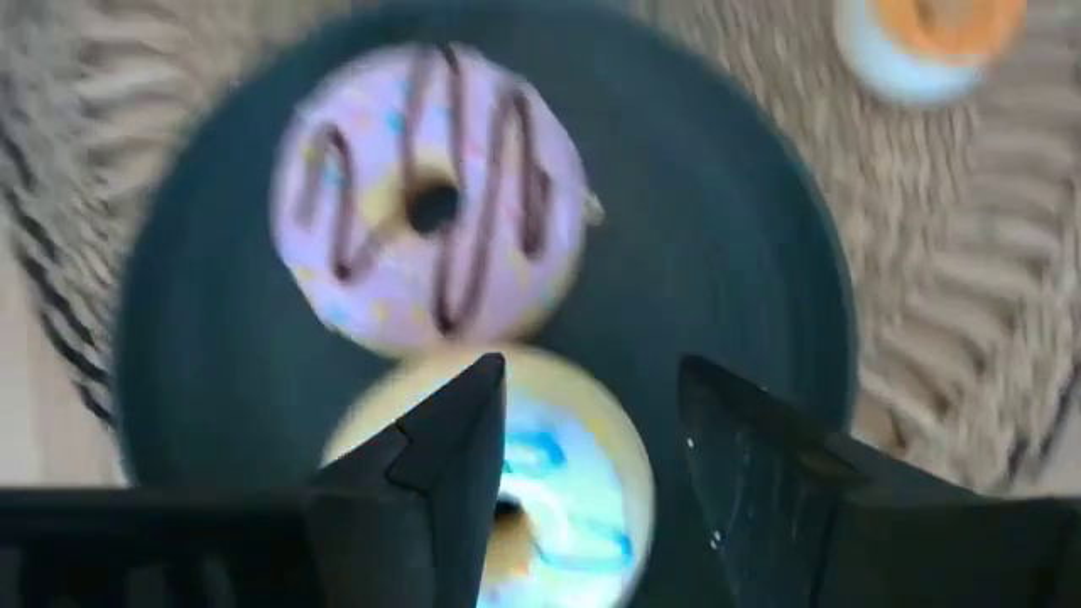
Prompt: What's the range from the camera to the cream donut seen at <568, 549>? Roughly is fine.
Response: The distance from the camera to the cream donut seen at <568, 549> is 13 cm.

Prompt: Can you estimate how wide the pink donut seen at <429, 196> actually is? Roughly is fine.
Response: The estimated width of the pink donut seen at <429, 196> is 8 cm.

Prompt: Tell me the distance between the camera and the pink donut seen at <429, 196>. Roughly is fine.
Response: The pink donut seen at <429, 196> is at a depth of 14 cm.

